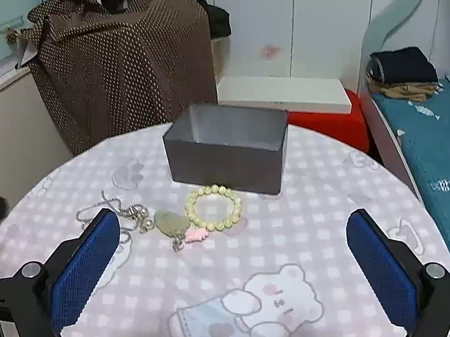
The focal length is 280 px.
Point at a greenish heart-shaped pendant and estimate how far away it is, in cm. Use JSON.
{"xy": [170, 223], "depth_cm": 29.6}
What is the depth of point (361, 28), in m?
1.263
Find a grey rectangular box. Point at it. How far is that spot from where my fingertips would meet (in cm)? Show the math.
Where the fingertips would meet: at (234, 210), depth: about 12.9 cm
Grey rectangular box: at (227, 150), depth: about 31.5 cm
Ahead = object depth - fingertip depth = 31.5 - 12.9 = 18.6 cm
Right of the fingertips: about -0.6 cm
Down from the fingertips: about -1.7 cm
Total distance = sqrt(ahead^2 + right^2 + down^2) = sqrt(18.6^2 + (-0.6)^2 + (-1.7)^2) = 18.7 cm
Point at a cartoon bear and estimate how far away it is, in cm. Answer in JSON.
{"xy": [256, 319], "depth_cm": 20.6}
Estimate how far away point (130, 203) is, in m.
0.335
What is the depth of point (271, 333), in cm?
19.2
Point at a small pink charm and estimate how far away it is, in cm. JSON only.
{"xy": [196, 235], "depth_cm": 28.5}
